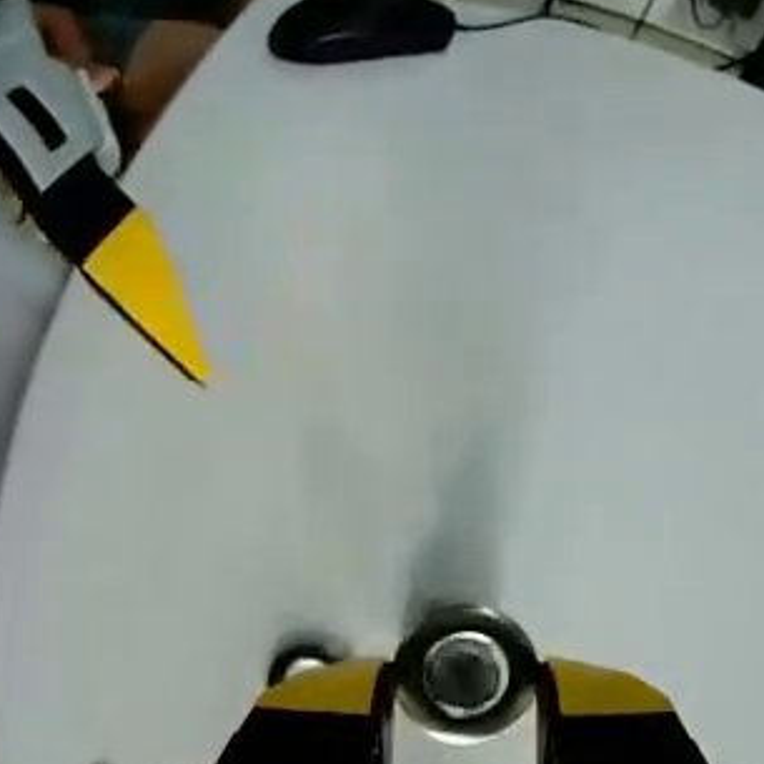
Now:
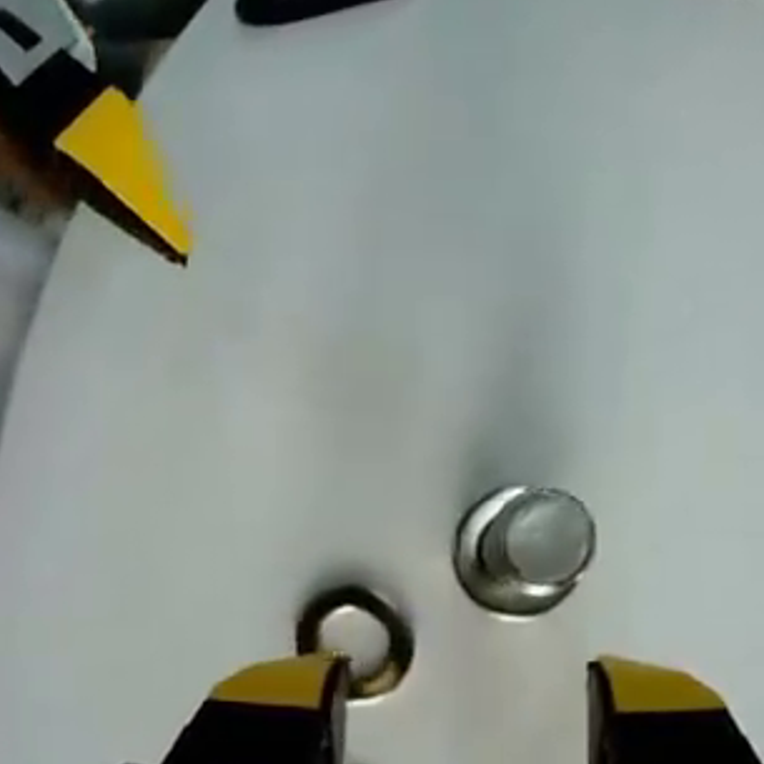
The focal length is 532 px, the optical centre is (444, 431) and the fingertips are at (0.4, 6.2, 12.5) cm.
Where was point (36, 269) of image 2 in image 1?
[48, 293]
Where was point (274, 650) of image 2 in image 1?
[246, 686]
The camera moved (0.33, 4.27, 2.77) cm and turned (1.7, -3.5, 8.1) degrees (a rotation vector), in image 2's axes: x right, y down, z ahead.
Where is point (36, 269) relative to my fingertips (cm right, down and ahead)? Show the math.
In image 1: (48, 293)
Lens distortion: too large to triangulate
Depth by eye ≈ 19.5 cm
Right of the camera ≈ -20.0 cm
Down from the camera ≈ -8.0 cm
From the fingertips = (right, down, depth) - fingertips = (-20.0, -8.0, 19.5) - (0.4, 6.2, 12.5) = (-20.4, -14.2, 7.0) cm
Is that point where the fingertips would close? no
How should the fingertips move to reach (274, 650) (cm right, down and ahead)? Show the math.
In image 1: (246, 686)
Lens distortion: too large to triangulate
Depth by eye ≈ 14.8 cm
Right of the camera ≈ -5.2 cm
Down from the camera ≈ 6.7 cm
From the fingertips = (right, down, depth) - fingertips = (-5.2, 6.7, 14.8) - (0.4, 6.2, 12.5) = (-5.6, 0.5, 2.3) cm
Is that point where the fingertips would close? no
